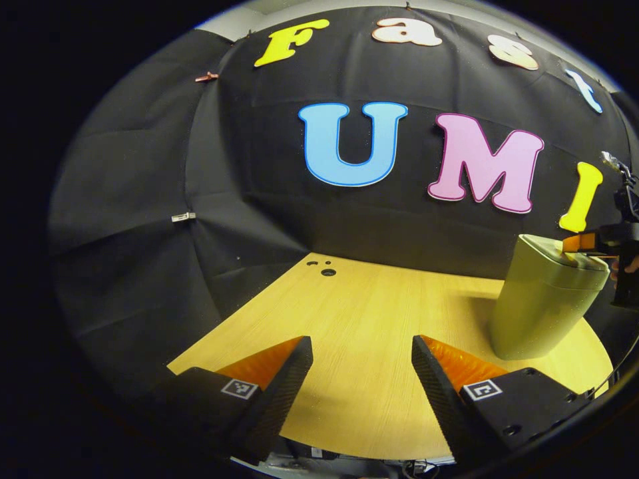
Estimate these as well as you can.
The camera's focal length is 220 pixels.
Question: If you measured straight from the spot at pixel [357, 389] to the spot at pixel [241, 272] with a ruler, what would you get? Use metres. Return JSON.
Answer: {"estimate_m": 0.743}

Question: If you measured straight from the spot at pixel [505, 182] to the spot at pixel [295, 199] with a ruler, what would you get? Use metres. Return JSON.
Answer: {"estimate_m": 0.722}

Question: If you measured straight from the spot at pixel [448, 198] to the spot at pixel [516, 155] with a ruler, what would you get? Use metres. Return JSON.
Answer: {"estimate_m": 0.289}

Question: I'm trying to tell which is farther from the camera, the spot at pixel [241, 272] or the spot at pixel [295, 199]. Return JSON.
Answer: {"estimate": "spot at pixel [241, 272]"}

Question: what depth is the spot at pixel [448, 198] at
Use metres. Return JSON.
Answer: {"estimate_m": 0.550}

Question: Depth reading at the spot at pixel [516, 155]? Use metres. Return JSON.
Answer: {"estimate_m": 0.377}

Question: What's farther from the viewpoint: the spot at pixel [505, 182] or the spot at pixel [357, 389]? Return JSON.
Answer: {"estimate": "spot at pixel [505, 182]"}

